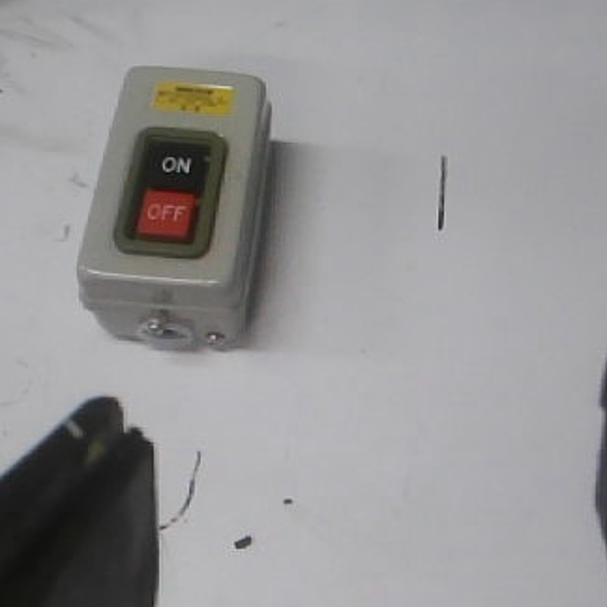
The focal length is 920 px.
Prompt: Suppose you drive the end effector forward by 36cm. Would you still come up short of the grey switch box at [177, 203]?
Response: No

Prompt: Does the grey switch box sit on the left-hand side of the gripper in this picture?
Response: Yes

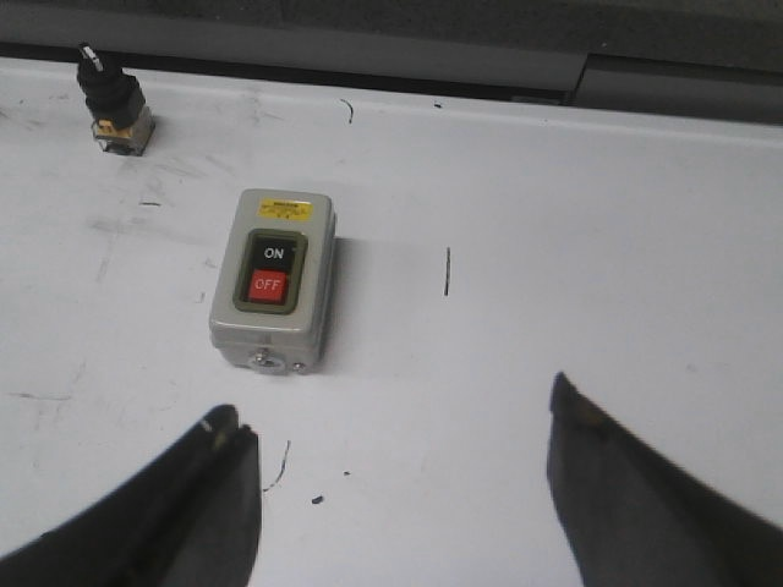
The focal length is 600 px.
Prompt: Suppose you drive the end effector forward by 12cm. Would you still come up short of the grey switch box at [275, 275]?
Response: Yes

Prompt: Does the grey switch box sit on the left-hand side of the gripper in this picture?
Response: Yes

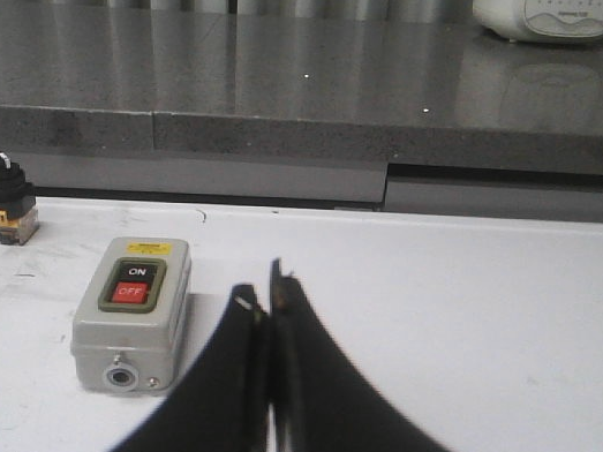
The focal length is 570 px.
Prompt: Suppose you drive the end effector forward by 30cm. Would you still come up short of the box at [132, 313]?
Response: No

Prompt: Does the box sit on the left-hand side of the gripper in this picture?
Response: Yes

